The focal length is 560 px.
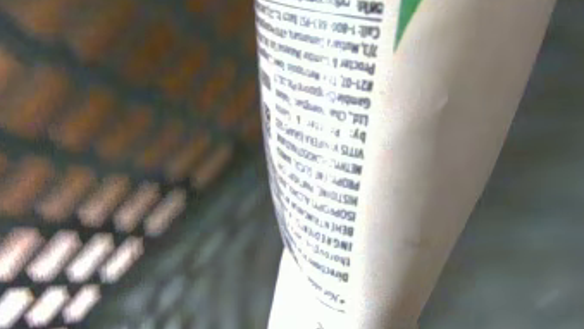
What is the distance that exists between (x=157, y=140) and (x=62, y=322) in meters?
0.13

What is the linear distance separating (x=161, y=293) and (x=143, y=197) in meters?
0.08

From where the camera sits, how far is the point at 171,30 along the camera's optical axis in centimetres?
21.6

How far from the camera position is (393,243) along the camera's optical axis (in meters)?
0.07

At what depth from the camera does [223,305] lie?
12.67 inches

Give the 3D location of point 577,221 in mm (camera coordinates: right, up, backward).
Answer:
(141, -28, -260)

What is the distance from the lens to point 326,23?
6.9cm

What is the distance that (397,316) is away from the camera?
0.252 feet

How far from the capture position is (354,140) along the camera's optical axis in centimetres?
7.1

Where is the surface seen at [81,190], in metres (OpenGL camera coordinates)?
(-0.089, -0.011, -0.253)

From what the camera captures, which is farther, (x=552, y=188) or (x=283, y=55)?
(x=552, y=188)

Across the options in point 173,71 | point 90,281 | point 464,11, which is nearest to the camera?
point 464,11

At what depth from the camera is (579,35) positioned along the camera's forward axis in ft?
0.88

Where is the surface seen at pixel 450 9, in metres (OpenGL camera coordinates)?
(0.019, 0.018, -0.064)

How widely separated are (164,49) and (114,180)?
7.2 cm

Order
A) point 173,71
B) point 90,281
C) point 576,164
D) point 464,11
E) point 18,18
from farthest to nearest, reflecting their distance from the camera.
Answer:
point 90,281, point 576,164, point 173,71, point 18,18, point 464,11

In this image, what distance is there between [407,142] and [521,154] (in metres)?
0.23

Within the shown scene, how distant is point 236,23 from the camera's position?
0.24 metres

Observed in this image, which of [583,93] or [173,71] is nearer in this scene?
[173,71]

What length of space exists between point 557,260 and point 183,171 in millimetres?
192

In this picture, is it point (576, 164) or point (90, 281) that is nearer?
point (576, 164)

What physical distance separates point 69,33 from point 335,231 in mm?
147

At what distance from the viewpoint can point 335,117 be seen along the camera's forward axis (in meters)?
0.07
